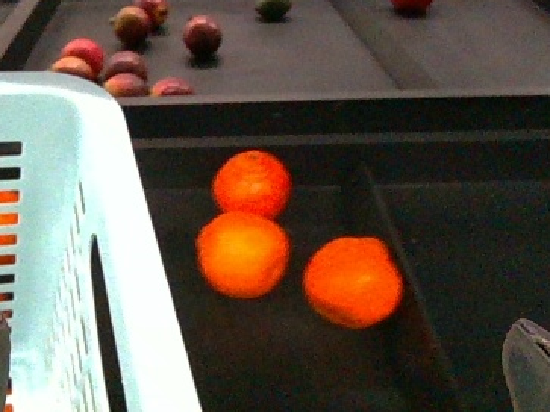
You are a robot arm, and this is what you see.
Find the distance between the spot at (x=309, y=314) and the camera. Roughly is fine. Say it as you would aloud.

sixty-five centimetres

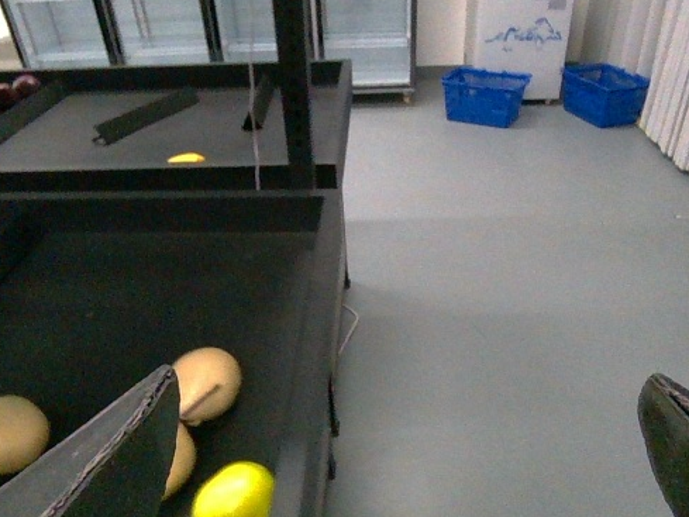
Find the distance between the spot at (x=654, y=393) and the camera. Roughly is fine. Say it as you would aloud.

nine centimetres

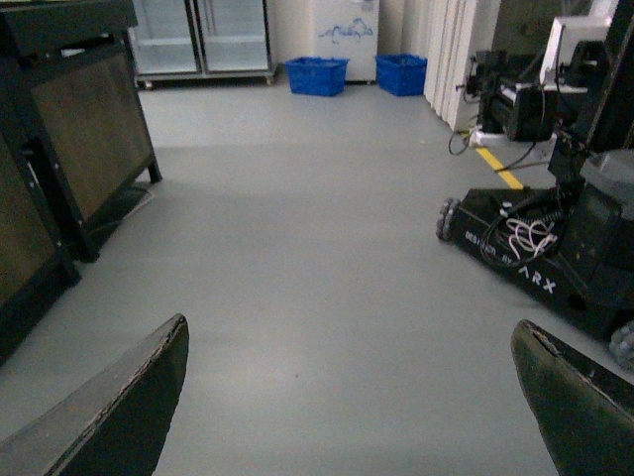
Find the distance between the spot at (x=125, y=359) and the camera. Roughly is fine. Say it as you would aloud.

eight centimetres

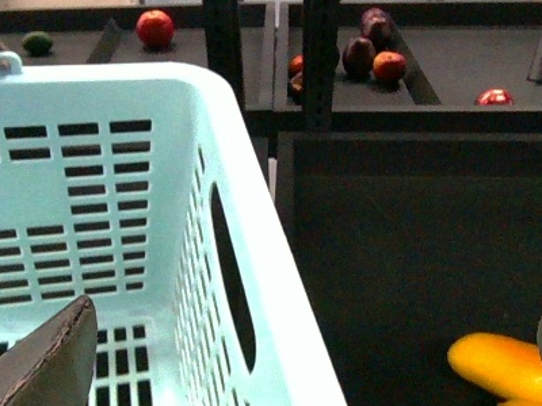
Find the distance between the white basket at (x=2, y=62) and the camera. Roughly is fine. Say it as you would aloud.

twenty-nine centimetres

